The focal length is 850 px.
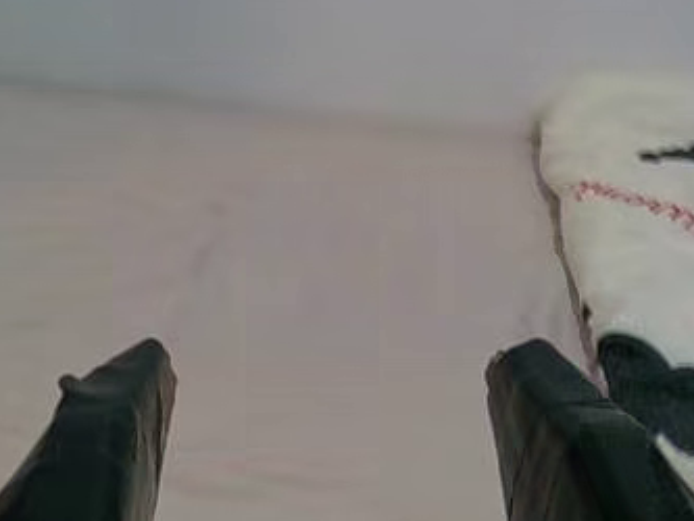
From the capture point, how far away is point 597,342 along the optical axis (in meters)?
0.651

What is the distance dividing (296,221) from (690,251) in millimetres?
342

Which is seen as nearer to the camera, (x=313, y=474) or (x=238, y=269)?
(x=313, y=474)

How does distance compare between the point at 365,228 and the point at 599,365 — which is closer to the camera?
the point at 599,365

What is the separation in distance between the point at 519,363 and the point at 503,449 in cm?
1.2

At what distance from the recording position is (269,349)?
26.09 inches

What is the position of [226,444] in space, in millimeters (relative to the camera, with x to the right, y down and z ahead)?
(-83, 126, 573)

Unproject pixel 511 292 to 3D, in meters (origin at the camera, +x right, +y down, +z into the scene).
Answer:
(0.138, 0.028, 0.751)

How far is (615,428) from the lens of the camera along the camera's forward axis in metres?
0.082

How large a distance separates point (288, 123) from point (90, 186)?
0.266 metres

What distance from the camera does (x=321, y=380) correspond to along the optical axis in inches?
25.04

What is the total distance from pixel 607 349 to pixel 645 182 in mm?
255

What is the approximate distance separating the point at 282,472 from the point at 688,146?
564 mm

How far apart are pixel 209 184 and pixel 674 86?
20.02 inches

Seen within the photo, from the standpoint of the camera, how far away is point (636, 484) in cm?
7.5

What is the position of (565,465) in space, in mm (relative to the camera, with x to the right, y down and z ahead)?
(20, 19, 81)

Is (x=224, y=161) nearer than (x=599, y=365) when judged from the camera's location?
No

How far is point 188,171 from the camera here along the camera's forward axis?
34.97 inches

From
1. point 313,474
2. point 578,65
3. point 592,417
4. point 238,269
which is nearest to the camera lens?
point 592,417

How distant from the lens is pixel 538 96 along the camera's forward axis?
0.999m

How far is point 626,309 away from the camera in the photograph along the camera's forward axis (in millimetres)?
657

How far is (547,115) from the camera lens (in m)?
0.974

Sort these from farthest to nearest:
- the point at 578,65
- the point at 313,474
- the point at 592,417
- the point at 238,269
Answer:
the point at 578,65, the point at 238,269, the point at 313,474, the point at 592,417
